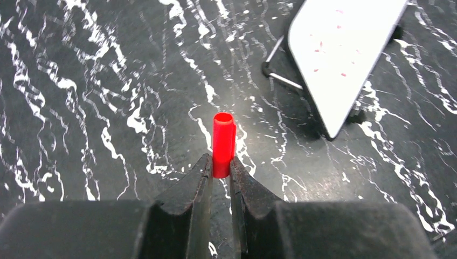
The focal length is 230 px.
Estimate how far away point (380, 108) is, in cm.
36.1
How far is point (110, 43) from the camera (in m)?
0.39
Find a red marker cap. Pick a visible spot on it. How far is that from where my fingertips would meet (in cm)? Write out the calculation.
Where the fingertips would meet: pixel (220, 159), depth: about 14.9 cm
Red marker cap: pixel (224, 130), depth: about 12.5 cm
Forward = object depth - fingertip depth = 12.5 - 14.9 = -2.4 cm
Right of the fingertips: about 0.2 cm
Down from the fingertips: about -1.8 cm
Straight-line distance = sqrt(forward^2 + right^2 + down^2) = sqrt((-2.4)^2 + 0.2^2 + (-1.8)^2) = 3.0 cm
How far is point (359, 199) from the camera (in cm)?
34.0
